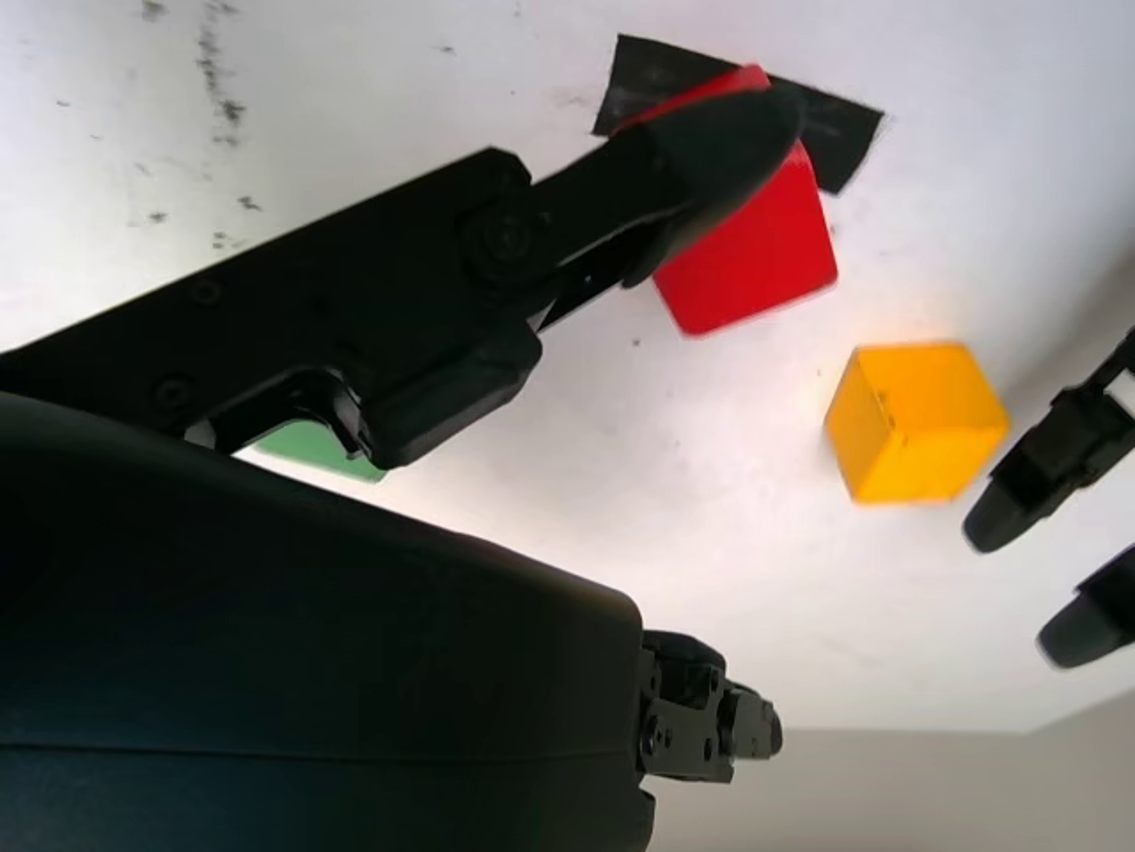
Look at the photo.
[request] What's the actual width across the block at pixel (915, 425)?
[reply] 7.7 cm
